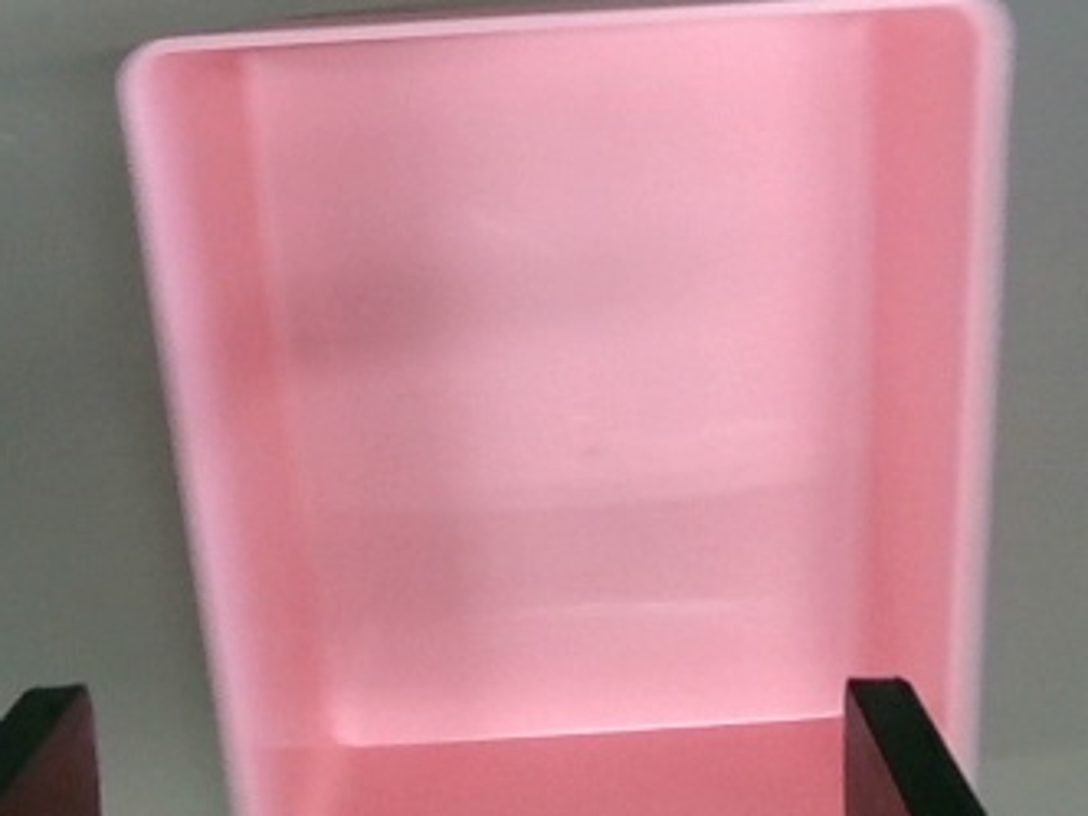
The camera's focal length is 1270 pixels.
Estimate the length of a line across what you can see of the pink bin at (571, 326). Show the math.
Physical size ≈ 24.7 cm
Edges: (184, 502), (989, 450)
Apparent size = √((989 − 184)² + (502 − 450)²) = 807 px
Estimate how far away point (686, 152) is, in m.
0.45
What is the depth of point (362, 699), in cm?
52.6
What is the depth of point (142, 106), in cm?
35.6
